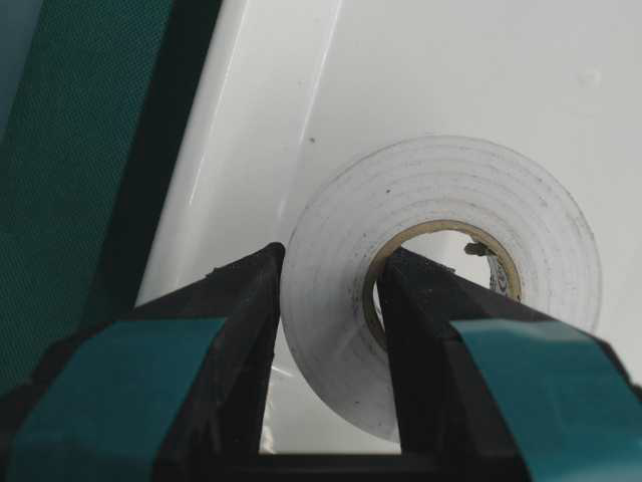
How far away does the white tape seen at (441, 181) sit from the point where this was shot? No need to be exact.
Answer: approximately 5 inches
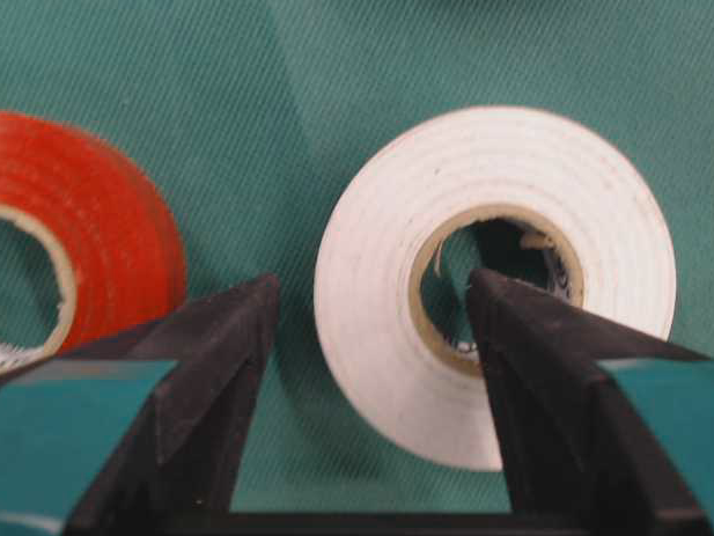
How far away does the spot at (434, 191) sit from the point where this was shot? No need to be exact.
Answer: approximately 6 inches
